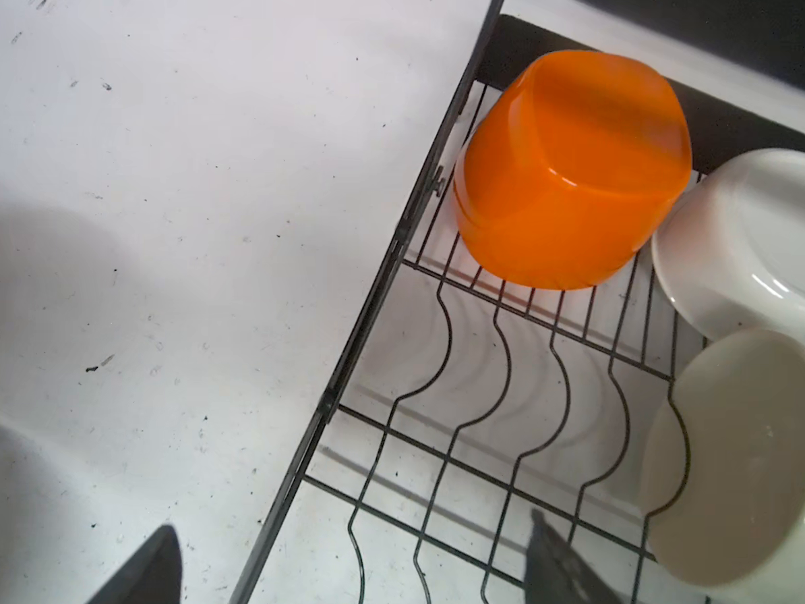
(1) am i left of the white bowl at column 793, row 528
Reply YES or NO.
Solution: YES
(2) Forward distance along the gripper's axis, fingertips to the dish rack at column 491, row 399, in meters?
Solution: 0.152
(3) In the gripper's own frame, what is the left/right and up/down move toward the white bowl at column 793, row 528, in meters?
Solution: right: 0.154, then down: 0.054
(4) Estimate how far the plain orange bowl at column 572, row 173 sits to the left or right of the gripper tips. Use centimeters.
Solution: right: 10.3
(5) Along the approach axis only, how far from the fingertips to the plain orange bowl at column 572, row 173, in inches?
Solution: 5.9
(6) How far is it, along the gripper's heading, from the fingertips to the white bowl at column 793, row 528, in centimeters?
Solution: 4.3
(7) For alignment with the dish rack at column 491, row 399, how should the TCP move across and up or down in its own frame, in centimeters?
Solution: right: 8.3, then down: 9.1
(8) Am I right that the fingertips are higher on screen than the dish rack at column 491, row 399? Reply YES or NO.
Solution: NO
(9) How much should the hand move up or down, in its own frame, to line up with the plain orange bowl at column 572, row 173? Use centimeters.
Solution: up: 3.6
